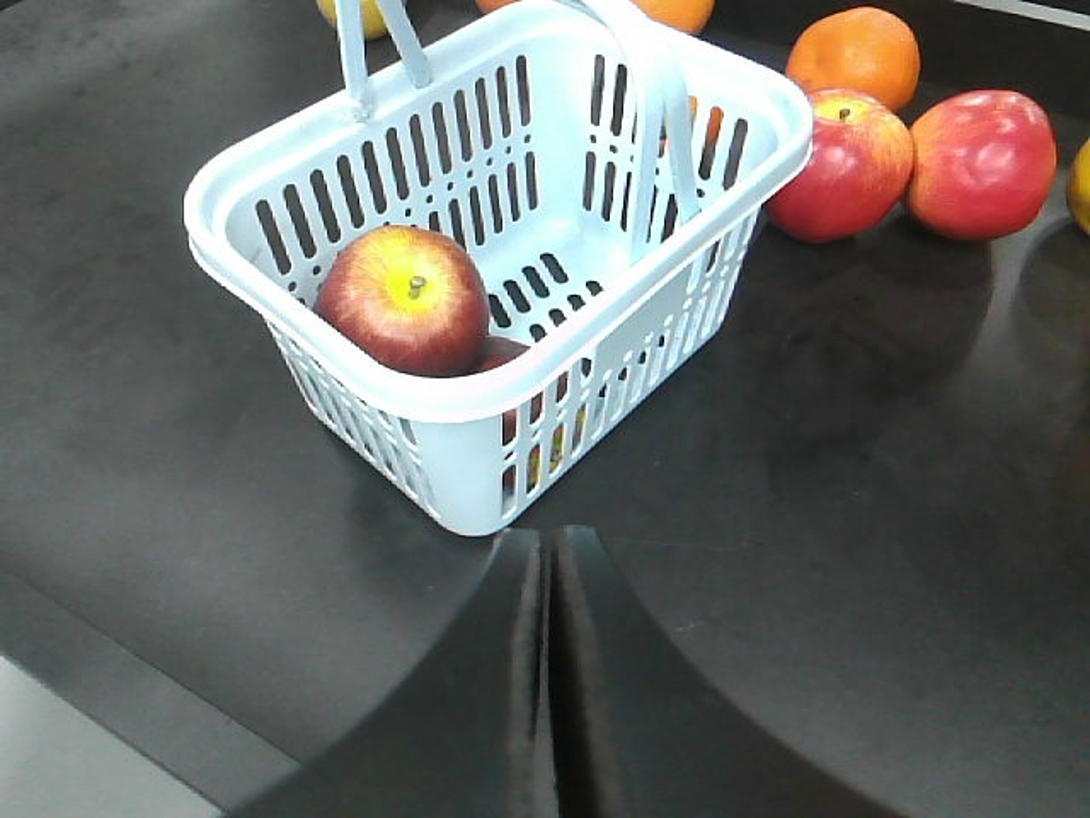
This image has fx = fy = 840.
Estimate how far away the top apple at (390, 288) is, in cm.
35.6
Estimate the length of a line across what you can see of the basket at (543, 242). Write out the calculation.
True span ≈ 21.9 cm
Opposite edges: (344, 76), (684, 360)
Span in pixels = √((684 - 344)² + (360 - 76)²) = 443 px
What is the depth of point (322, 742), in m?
0.362
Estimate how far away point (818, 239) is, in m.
0.524
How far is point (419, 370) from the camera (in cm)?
35.2
